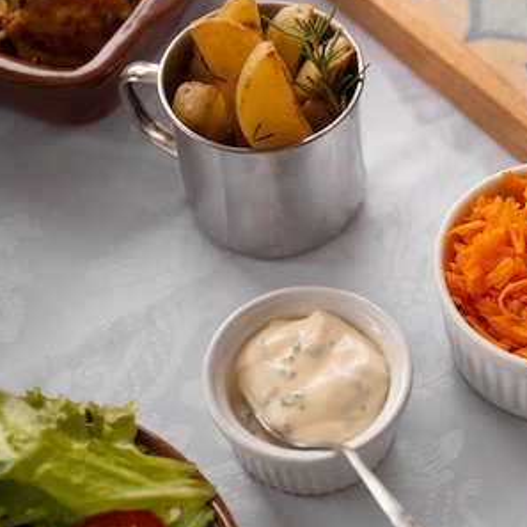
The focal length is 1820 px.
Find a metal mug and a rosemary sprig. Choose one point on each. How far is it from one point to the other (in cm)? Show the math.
Metal mug: pixel (256, 176), depth ≈ 71.6 cm
Rosemary sprig: pixel (323, 61), depth ≈ 71.8 cm
Offset across the image ≈ 5.3 cm
Depth offset = 71.8 - 71.6 = 0.2 cm
Distance = sqrt(offset across the image^2 + depth offset^2) = sqrt(5.3^2 + 0.2^2) = 5.3 cm
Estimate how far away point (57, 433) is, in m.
0.628
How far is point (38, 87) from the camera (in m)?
0.758
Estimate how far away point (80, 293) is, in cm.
74.6
